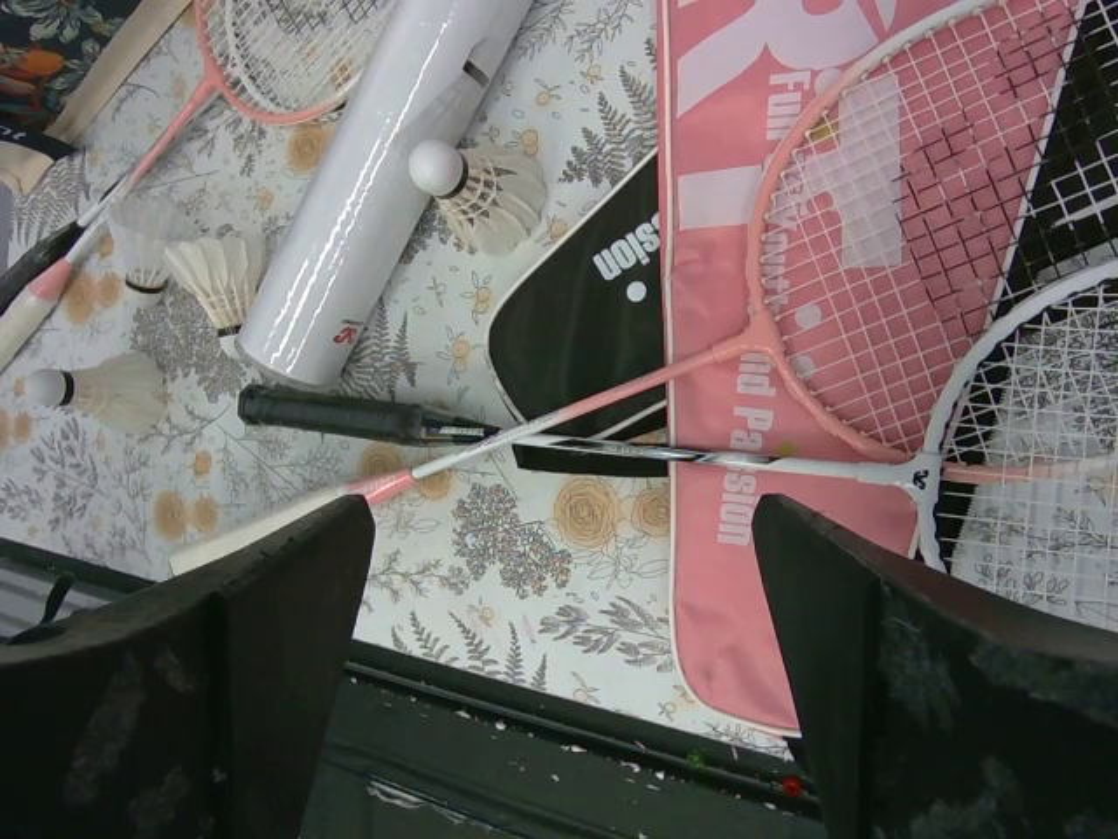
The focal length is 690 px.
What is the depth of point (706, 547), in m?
0.336
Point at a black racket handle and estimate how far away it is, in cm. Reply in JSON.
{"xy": [266, 406], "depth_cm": 45.8}
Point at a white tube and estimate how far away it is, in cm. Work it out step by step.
Position in the image: (441, 51)
Edges: (329, 152), (425, 202)
Size in pixels = √((425 - 329)² + (202 - 152)²) = 108 px
Actual size ≈ 6.0 cm
Depth = focal length · actual size / size in pixels = 690 · 6.0 / 108 = 38.3 cm
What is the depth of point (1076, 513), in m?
0.290
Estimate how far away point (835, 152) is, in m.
0.306
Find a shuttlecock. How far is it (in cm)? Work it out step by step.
Position in the image: (491, 193)
Edges: (462, 241), (485, 147)
Size in pixels = √((485 - 462)² + (241 - 147)²) = 97 px
Actual size ≈ 5.3 cm
Depth = focal length · actual size / size in pixels = 690 · 5.3 / 97 = 37.7 cm
